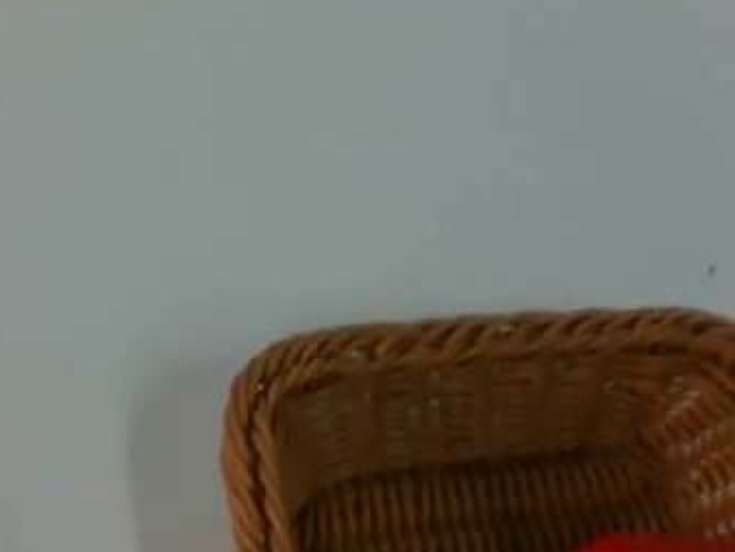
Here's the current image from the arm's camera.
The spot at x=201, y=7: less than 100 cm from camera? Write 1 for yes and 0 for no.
1

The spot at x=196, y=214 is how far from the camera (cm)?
51.9 cm

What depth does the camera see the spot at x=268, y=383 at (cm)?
41.4 cm

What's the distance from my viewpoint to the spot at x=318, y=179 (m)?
0.539 m

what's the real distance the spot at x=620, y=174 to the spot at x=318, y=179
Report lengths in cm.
13.0 cm

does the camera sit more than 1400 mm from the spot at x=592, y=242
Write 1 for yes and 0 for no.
0

